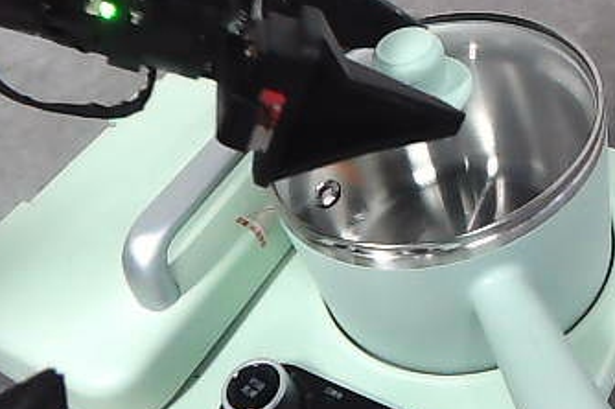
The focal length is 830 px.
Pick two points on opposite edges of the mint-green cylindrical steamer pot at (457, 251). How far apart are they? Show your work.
Actual span ~ 14.1 cm
Edges: (305, 262), (612, 244)
Span in pixels = sqrt((612 - 305)**2 + (262 - 244)**2) = 308 px
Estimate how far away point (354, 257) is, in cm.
34.6
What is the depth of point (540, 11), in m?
0.65
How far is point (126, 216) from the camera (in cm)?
47.3
